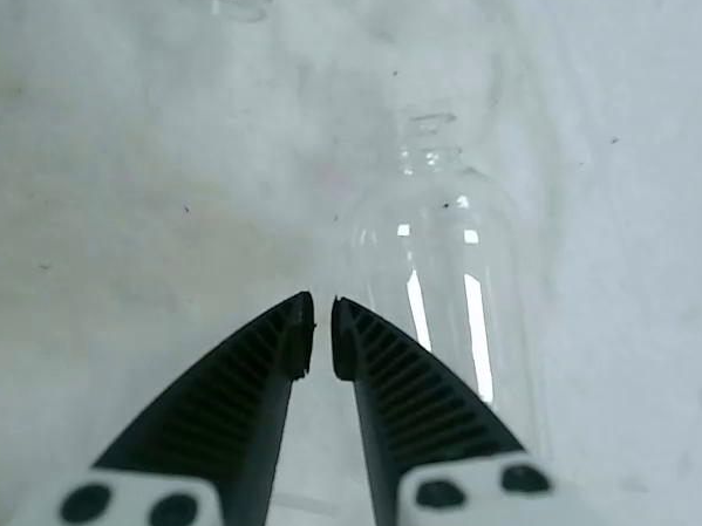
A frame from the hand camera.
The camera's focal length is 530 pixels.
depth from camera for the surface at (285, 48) about 16.0 cm
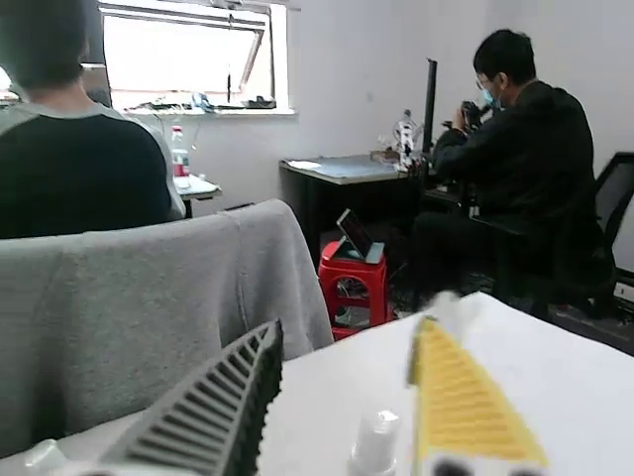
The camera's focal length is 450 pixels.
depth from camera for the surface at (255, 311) about 68.0 cm
